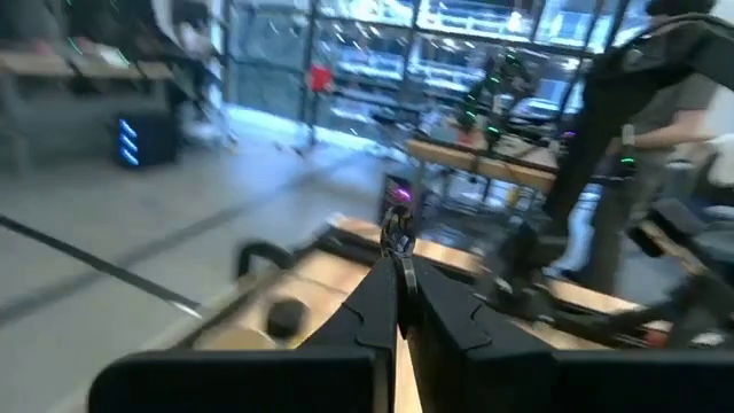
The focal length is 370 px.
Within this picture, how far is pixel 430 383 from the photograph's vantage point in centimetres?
7.6

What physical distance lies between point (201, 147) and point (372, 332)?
15.224 ft

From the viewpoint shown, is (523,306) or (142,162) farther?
(142,162)

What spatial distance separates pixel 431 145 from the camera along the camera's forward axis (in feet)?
6.352

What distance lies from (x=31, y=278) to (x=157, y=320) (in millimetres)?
706

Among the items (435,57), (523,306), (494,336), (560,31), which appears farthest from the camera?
(435,57)

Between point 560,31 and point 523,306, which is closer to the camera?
point 523,306

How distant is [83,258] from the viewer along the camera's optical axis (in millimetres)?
1993

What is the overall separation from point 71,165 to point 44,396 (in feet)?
8.380

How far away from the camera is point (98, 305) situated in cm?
168.6

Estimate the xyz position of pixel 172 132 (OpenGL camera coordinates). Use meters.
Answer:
(-1.847, 0.731, -3.461)

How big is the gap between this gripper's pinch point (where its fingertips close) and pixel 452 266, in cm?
63.4

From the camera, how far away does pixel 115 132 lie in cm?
318.4

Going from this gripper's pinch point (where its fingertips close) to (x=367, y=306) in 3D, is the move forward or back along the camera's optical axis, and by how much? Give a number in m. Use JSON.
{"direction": "back", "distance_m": 0.036}

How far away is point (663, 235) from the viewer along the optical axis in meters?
0.292

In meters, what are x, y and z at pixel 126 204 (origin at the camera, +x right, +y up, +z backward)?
(-1.756, 0.041, -2.663)

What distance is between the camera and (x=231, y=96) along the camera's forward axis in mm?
5039

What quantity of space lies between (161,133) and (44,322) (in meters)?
2.219

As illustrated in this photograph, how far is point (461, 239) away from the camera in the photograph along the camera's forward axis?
97.68 inches

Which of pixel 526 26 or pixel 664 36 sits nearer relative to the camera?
pixel 664 36

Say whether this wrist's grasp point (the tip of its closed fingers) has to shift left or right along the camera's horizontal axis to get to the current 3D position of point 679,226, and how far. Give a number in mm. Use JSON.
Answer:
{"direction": "right", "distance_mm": 223}

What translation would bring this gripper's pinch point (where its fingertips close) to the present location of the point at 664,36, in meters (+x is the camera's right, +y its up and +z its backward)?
(0.307, 0.206, -0.284)

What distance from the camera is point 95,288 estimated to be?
5.869ft

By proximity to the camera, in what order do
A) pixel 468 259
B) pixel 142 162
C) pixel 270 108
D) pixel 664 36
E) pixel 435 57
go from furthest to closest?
1. pixel 270 108
2. pixel 435 57
3. pixel 142 162
4. pixel 468 259
5. pixel 664 36

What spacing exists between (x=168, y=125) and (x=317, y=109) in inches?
72.70

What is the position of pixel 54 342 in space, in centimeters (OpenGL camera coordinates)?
(-125.1, -52.4, -145.8)

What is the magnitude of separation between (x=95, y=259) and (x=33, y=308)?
428 millimetres
